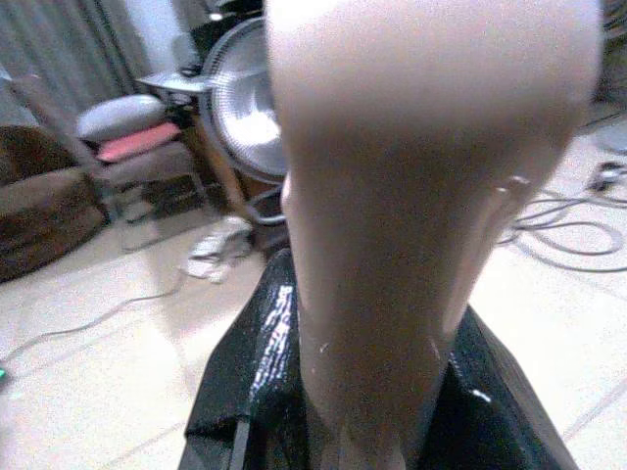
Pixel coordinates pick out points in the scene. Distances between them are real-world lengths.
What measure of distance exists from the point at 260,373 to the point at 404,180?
0.033 m

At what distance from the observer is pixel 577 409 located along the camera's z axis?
81.3 cm

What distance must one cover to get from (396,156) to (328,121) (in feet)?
0.033

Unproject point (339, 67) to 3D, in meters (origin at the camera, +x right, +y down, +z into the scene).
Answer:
(0.003, -0.022, 0.053)

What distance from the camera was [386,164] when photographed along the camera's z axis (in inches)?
2.10

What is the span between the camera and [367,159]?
2.09 inches

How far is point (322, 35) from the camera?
0.172 feet

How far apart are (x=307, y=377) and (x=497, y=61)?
51mm

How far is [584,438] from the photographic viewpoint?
0.773 m

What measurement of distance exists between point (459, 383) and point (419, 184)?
0.029 metres

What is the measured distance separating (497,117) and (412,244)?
0.021 metres

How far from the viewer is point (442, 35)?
0.051 m

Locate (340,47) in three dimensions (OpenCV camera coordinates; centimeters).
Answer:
(0.3, -2.5, 5.2)

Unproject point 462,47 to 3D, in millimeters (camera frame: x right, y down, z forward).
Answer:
(19, -25, 52)

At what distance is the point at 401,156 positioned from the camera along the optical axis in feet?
0.174

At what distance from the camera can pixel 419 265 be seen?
0.057 m

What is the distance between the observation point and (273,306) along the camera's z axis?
0.064 metres
